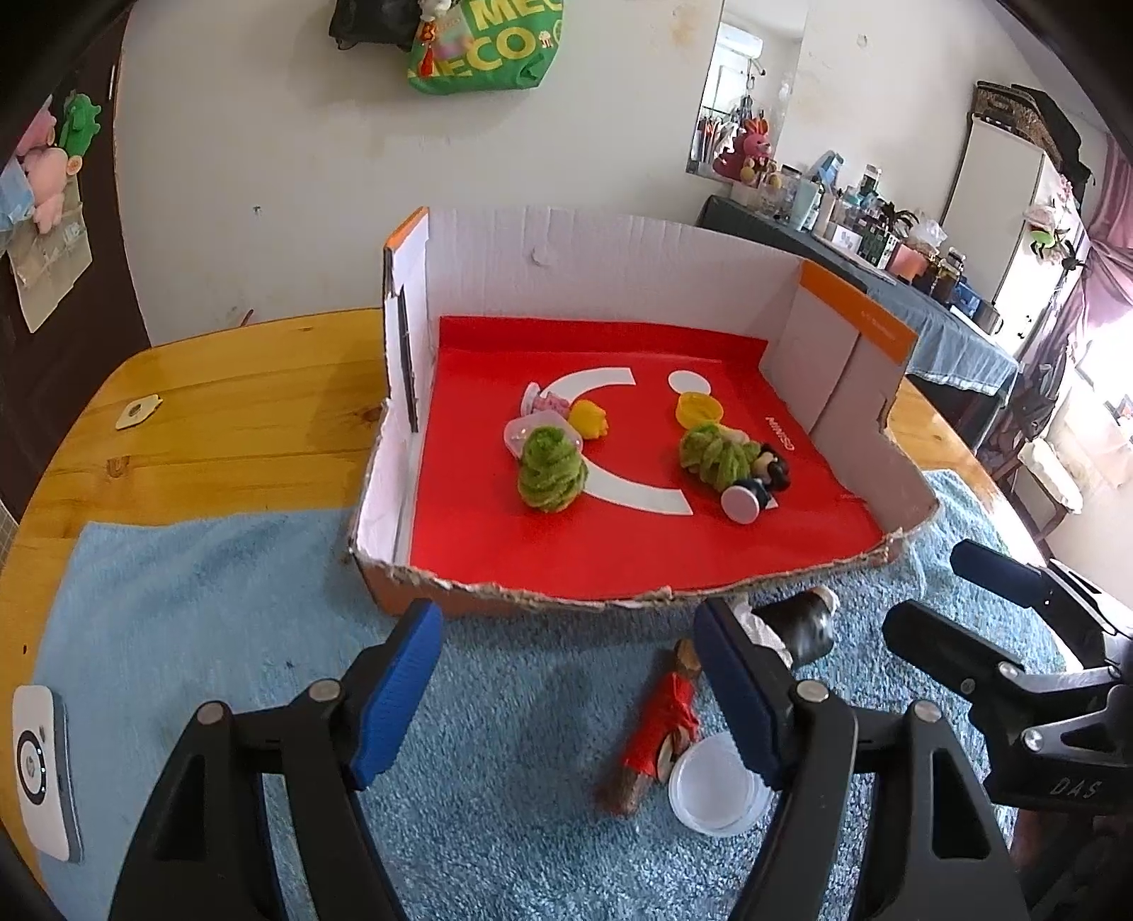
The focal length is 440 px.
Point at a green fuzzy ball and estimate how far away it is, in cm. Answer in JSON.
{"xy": [552, 471], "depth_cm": 18.4}
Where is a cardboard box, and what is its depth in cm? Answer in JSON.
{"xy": [835, 356], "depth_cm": 25.1}
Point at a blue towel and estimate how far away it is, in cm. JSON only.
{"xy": [486, 823], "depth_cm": 11.4}
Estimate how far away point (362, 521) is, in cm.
13.4
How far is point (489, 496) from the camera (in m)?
0.21
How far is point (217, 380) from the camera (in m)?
0.26
